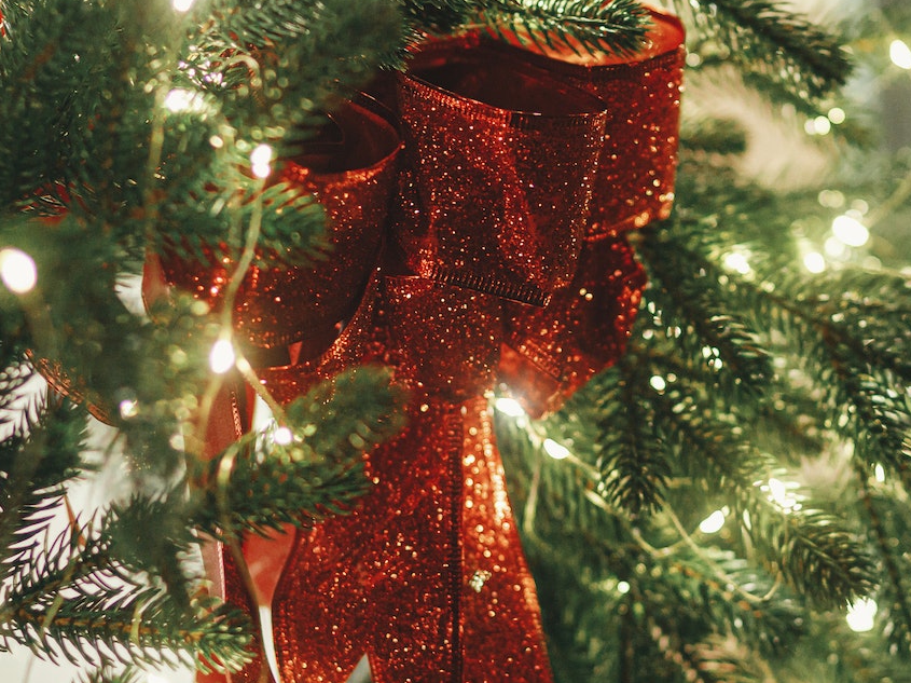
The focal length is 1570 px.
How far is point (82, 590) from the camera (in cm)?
43.6
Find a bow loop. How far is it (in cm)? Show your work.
Location: (496, 181)
Endpoints: (487, 73), (505, 298)
Size in the image = √((505 - 487)² + (298 - 73)²) = 226 px
Actual size ≈ 6.8 cm
Distance from the camera = focal length · actual size / size in the image = 1570 · 6.8 / 226 = 47.2 cm
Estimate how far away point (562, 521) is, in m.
0.590
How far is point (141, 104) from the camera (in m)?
0.405
